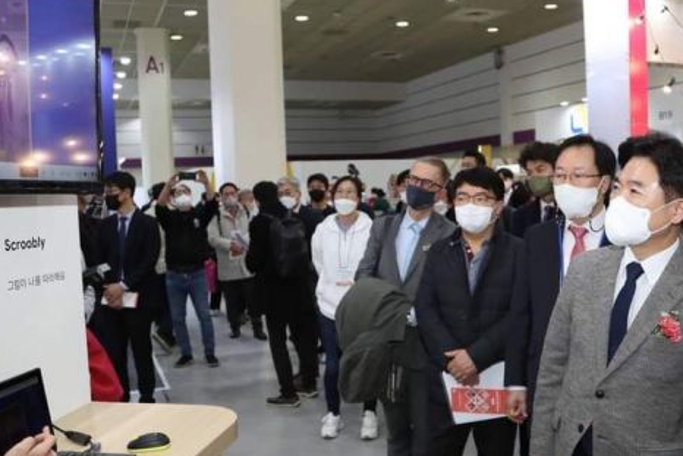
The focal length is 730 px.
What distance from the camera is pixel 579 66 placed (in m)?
14.0

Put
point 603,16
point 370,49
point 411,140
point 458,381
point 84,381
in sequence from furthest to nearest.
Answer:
point 411,140
point 370,49
point 603,16
point 458,381
point 84,381

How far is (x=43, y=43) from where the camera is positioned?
187 centimetres

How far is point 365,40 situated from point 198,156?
797cm

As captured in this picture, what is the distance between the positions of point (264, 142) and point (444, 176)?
4.04 meters

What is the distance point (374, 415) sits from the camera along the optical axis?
447 cm

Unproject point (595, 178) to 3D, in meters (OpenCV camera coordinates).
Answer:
(0.92, -0.18, 2.61)

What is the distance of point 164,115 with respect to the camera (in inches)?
542

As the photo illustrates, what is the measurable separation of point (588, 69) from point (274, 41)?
2963 mm

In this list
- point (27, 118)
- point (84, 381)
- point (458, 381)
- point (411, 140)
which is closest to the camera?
point (27, 118)

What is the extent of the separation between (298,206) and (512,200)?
184cm

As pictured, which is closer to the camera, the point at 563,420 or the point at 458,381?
the point at 563,420

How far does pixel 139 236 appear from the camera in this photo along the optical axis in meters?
4.93

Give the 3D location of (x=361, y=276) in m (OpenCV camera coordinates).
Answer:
(0.10, 0.24, 3.58)

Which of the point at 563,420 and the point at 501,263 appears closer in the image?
the point at 563,420

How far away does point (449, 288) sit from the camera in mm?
2858

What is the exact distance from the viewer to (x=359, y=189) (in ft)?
16.3

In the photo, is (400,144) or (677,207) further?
(400,144)

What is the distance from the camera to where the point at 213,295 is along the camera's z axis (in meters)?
9.30

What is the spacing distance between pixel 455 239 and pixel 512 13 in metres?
11.3

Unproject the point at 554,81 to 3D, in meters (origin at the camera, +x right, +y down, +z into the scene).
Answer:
(4.31, -2.95, 14.71)

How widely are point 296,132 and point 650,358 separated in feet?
70.1

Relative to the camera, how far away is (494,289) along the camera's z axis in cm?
281
